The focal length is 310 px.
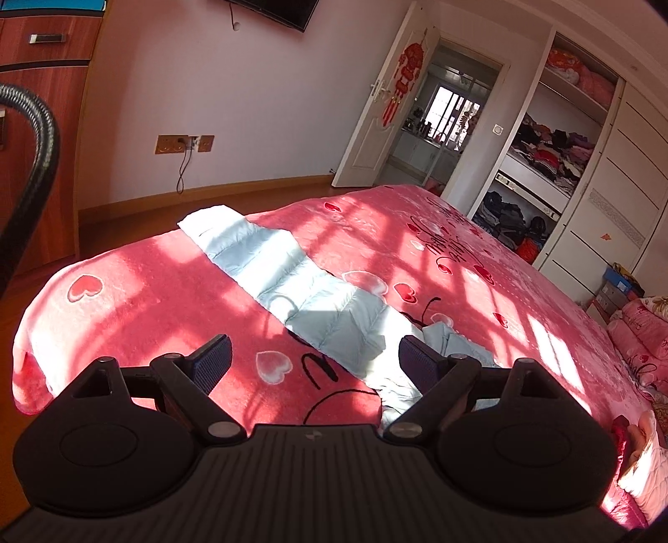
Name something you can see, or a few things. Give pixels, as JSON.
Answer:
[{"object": "wooden dresser", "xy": [68, 139]}, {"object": "red heart-print bed cover", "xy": [138, 293]}]

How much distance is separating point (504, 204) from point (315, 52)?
1785 millimetres

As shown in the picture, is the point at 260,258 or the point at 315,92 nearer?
the point at 260,258

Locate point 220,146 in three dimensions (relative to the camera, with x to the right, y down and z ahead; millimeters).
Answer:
(-458, -574, 1344)

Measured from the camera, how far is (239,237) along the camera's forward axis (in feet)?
1.42

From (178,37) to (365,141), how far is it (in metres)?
1.73

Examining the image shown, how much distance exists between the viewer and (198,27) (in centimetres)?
83.3

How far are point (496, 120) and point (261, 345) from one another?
257.2 centimetres

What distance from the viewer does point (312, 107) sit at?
1673mm

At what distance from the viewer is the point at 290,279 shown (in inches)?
15.92

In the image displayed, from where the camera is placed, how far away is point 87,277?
0.905 feet

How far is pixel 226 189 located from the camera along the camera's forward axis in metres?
1.56

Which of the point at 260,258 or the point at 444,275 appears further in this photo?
the point at 444,275

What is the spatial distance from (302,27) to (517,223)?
2055mm

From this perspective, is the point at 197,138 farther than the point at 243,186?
No

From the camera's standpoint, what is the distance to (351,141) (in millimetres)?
2189

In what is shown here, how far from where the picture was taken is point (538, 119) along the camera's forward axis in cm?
188.1

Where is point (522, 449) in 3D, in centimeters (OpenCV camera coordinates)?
(4.1, 3.6, 4.6)
